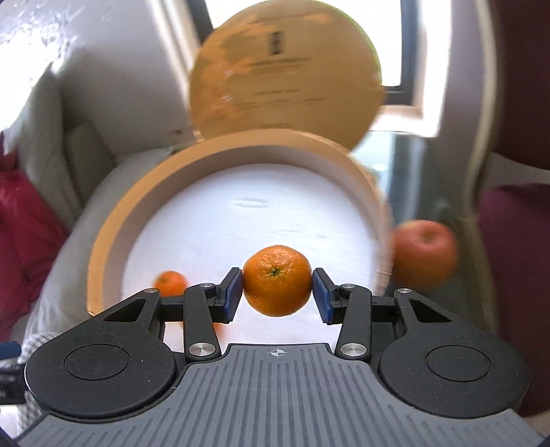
deeper of the red apple at <425, 252> and the box at <113, 224>: the box
depth at the point at <214, 16>: 16.8 inches
farther of the point at <441, 196> and the point at <370, 210>: the point at <441, 196>
distant one of the point at <345, 247>, the point at <153, 53>: the point at <153, 53>
the point at <345, 157> to the point at <214, 16> dist: 18.2 inches
the point at <345, 157> z-depth: 11.8 inches
